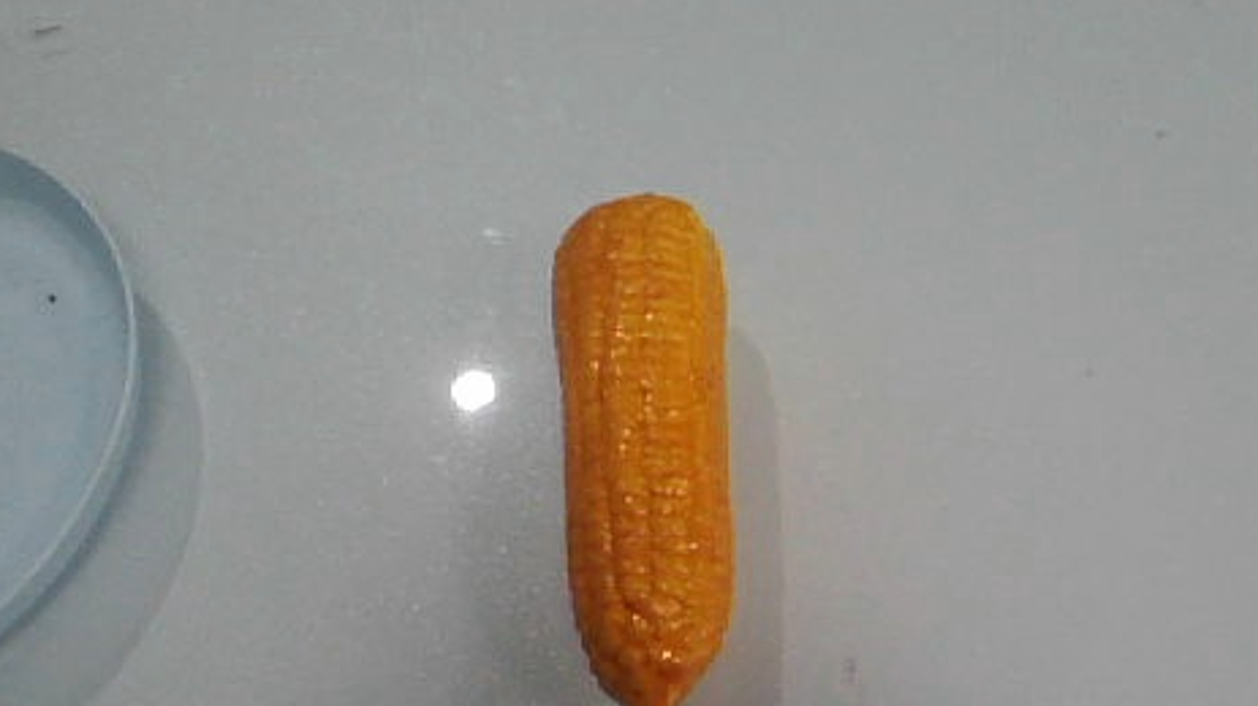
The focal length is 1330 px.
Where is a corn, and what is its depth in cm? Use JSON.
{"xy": [639, 281], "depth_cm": 32.5}
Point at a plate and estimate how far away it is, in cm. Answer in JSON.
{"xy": [23, 335], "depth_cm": 37.8}
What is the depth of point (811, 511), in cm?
34.6
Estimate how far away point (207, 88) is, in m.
0.416
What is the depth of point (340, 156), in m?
0.403
